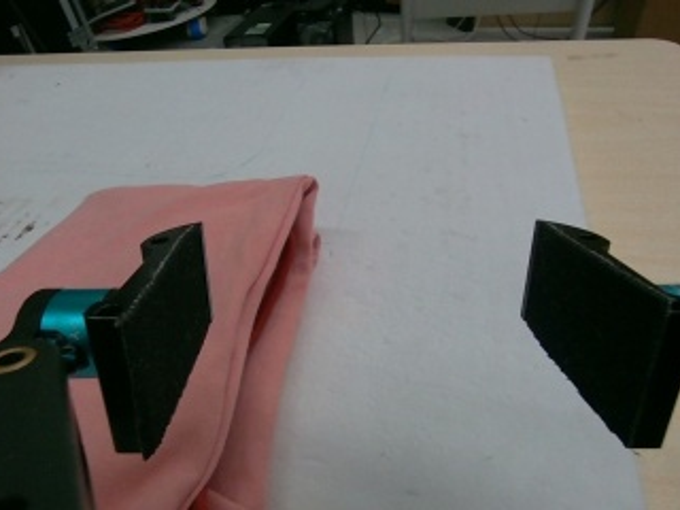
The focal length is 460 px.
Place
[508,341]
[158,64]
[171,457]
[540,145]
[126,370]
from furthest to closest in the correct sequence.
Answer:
[158,64] > [540,145] > [508,341] > [171,457] > [126,370]

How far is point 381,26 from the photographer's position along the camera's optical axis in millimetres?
2315

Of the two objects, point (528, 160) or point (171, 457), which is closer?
point (171, 457)

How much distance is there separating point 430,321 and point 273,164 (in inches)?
6.16

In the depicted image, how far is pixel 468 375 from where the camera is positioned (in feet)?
0.578

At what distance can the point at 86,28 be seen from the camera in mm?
2067

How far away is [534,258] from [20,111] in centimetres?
47.7

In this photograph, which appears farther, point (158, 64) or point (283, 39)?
point (283, 39)

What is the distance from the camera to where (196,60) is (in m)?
0.461

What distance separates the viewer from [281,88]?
38.4 centimetres

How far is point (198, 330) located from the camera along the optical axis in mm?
97

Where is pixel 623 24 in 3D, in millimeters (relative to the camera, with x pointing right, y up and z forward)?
(1116, 910, 1855)

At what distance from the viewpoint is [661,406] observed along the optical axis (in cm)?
7.3

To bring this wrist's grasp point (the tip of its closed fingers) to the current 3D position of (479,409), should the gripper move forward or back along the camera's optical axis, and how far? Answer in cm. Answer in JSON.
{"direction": "forward", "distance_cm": 5.3}

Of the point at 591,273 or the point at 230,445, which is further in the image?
the point at 230,445

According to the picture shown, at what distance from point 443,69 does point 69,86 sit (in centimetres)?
35.8

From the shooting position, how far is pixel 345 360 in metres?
0.185

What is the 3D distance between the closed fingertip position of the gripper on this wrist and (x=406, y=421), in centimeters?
7.7

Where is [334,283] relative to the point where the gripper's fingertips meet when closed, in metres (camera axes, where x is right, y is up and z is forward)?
(-0.007, -0.007, 0.103)

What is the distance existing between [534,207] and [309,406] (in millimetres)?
156

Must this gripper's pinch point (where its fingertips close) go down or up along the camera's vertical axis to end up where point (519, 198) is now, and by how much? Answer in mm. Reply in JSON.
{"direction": "up", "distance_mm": 36}

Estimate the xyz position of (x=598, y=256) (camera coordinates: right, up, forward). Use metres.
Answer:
(0.046, 0.000, 0.083)

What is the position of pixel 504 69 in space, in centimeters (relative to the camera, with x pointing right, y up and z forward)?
(13.0, 14.7, 37.0)

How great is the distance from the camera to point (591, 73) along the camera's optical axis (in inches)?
14.26

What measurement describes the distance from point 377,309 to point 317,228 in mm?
64

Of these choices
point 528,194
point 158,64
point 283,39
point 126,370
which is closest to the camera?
point 126,370
